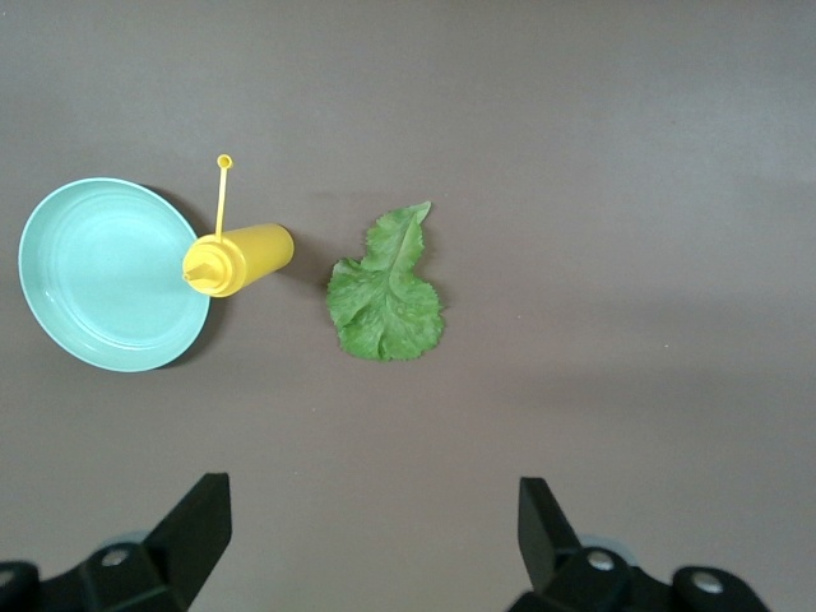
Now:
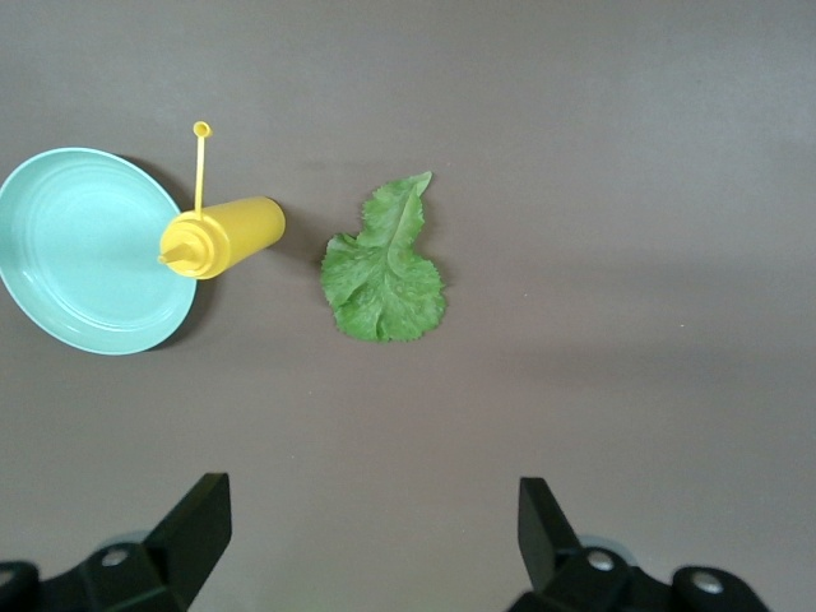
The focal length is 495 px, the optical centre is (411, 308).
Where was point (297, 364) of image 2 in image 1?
[302, 381]
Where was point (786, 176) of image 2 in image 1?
[756, 207]
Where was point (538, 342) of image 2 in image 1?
[531, 361]
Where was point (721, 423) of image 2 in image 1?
[707, 441]
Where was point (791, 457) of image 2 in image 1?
[775, 473]
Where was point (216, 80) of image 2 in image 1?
[233, 118]
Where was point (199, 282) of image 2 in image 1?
[212, 302]
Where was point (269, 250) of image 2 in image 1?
[278, 273]
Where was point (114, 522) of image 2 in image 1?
[118, 538]
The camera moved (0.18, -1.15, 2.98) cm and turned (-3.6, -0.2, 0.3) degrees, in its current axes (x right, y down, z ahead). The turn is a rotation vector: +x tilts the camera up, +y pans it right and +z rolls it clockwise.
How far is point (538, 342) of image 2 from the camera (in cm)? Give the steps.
Same point in image 1: (531, 361)
Lens distortion: small
Without the rotation = (531, 361) rotated by (3.6, 0.2, -0.3) degrees = (532, 329)
Parallax in y = 329 − 342 = -13 px
Pixels from centre = 329 − 308 = 21 px
Depth = (focal length × move down − pixels from centre × move ahead) / parallax = (495 × (-1.15) − 21 × 2.98) / (-13) = (-569.25 − 62.58) / (-13) = -631.83 / (-13) = 48.6 cm
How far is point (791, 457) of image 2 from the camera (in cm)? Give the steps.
Same point in image 1: (775, 473)
Lens distortion: small
Without the rotation = (775, 473) rotated by (3.6, 0.2, -0.3) degrees = (772, 438)
Parallax in x = 772 − 791 = -19 px
Pixels from centre = 772 − 411 = 361 px
Depth = (focal length × move right − pixels from centre × move ahead) / parallax = (495 × 0.18 − 361 × 2.98) / (-19) = (89.1 − 1075.78) / (-19) = -986.68 / (-19) = 51.9 cm
